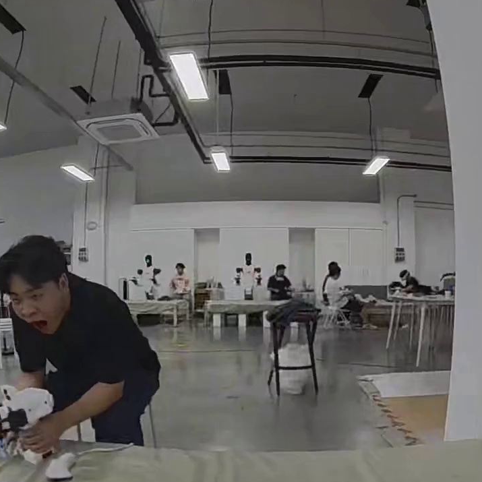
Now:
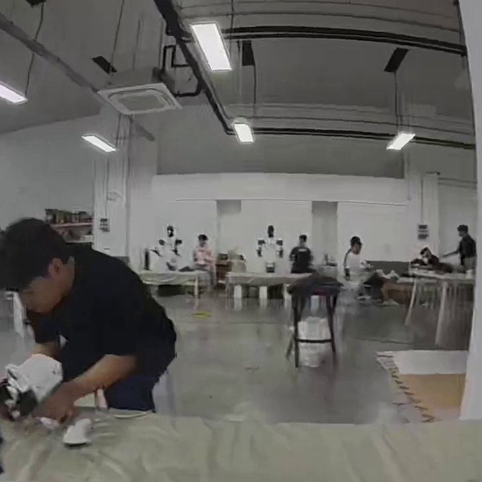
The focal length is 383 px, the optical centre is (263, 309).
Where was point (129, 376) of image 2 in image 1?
[117, 404]
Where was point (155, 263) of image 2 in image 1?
[133, 293]
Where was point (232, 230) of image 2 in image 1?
[210, 258]
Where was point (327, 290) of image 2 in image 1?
[307, 317]
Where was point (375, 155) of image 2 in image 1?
[350, 180]
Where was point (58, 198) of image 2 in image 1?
[37, 227]
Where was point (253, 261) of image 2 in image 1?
[231, 289]
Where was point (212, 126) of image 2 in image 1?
[189, 155]
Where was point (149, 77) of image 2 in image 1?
[127, 107]
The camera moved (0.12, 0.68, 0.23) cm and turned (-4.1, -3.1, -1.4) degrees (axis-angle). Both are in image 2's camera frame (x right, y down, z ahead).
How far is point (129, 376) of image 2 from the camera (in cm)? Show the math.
Same point in image 1: (117, 404)
Lens distortion: too large to triangulate
Estimated depth ≈ 122.1 cm
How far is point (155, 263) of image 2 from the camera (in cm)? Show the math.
Same point in image 1: (133, 293)
Lens distortion: small
Without the rotation = (133, 293) rotated by (4.1, 3.1, 1.4) degrees = (156, 263)
Parallax in x = 156 - 155 = 1 px, too small to triangulate
Estimated depth ≈ 794.2 cm
